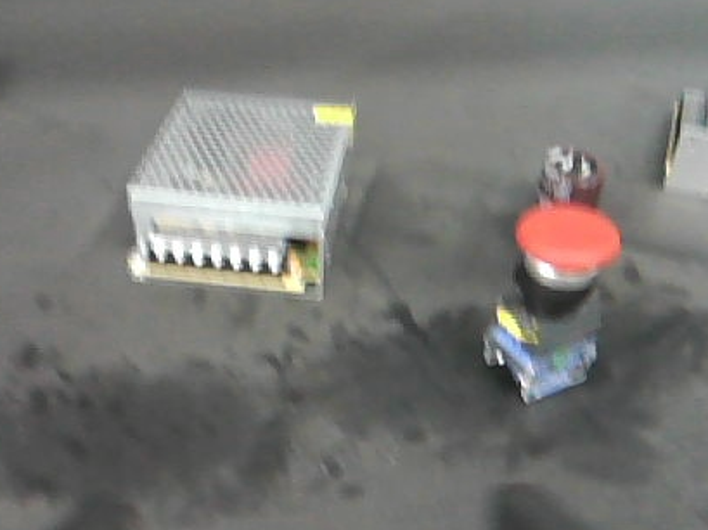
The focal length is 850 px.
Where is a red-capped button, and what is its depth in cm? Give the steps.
Location: (573, 238)
Edge pixels: (516, 237), (620, 237)
Apparent size = 620 − 516 = 104 px
Actual size ≈ 3.9 cm
Distance = focal length × actual size / apparent size = 850 × 3.9 / 104 = 31.9 cm
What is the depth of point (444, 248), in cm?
44.8
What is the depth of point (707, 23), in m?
0.672
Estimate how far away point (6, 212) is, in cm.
46.8
